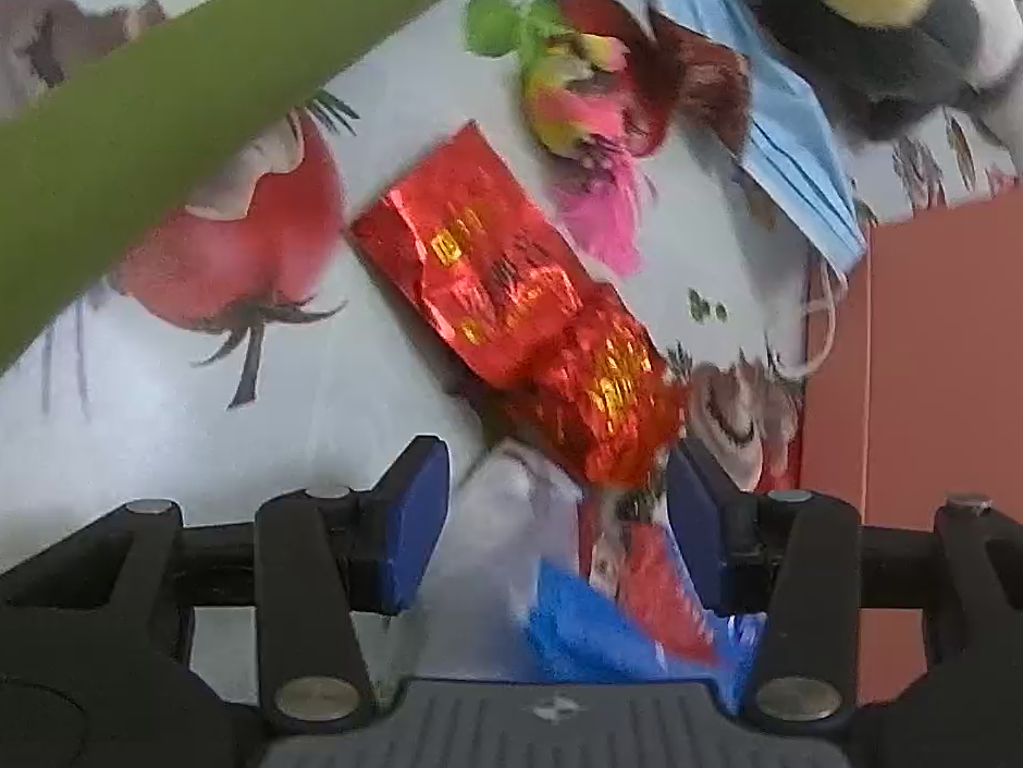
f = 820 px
State whether the red foil wrapper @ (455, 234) lies to the right or left of the blue face mask as seen in the image. left
From this view, does the red foil wrapper appear narrower than 3 centimeters? (yes/no) No
Would you say the red foil wrapper is farther from the viewer than the blue face mask, or closer to the viewer? closer
